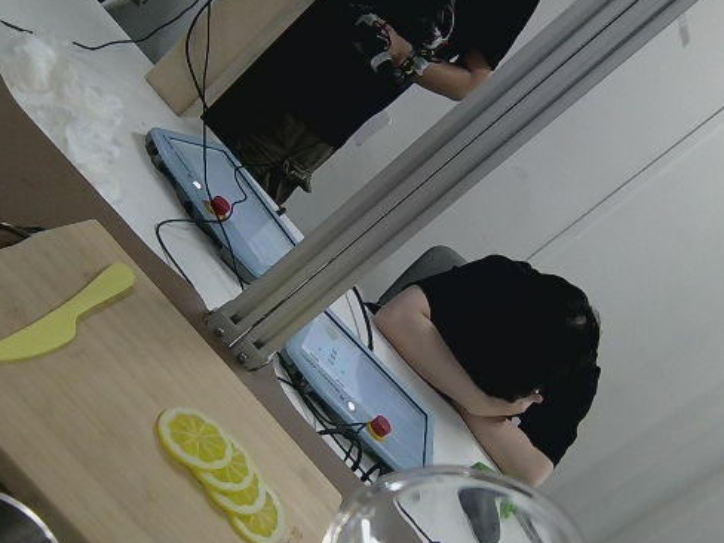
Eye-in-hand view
Measured in 3D, the distance from point x=214, y=202 to point x=606, y=293 is 1.86 metres.
Depth comparison of point x=423, y=475 and point x=606, y=293: the farther is point x=606, y=293.
The depth of point x=520, y=276 is 1.34 metres.
